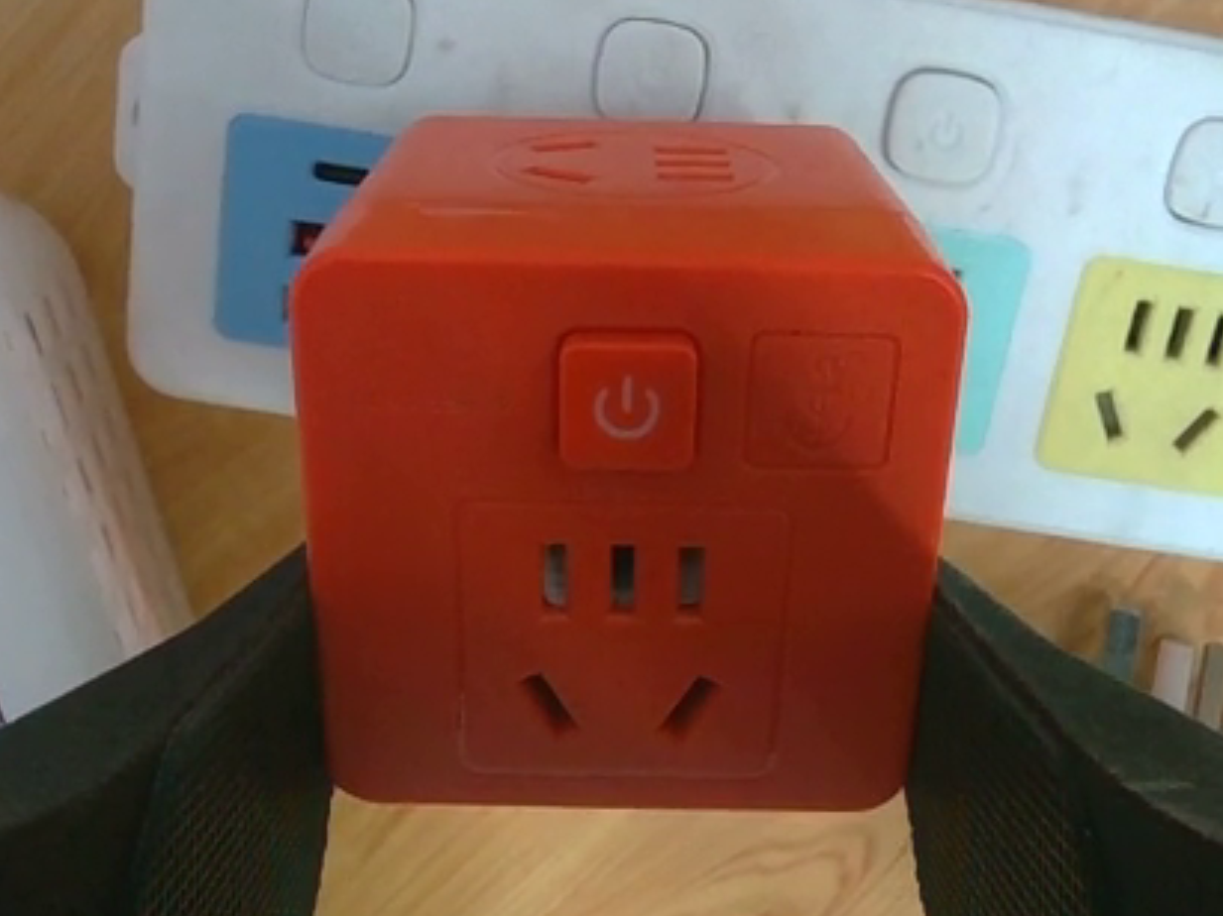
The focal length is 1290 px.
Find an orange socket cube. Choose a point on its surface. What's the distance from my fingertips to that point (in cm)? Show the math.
Where the fingertips would meet: at (626, 539), depth ≈ 14.9 cm
Orange socket cube: at (632, 319), depth ≈ 10.6 cm
Forward = object depth − fingertip depth = 10.6 − 14.9 = -4.3 cm
Right of the fingertips ≈ 0.1 cm
Down from the fingertips ≈ -2.3 cm
Total distance = √(forward² + right² + down²) = √((-4.3)² + 0.1² + (-2.3)²) = 4.9 cm
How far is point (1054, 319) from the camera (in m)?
0.191
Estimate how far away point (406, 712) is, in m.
0.118
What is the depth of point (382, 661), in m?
0.117
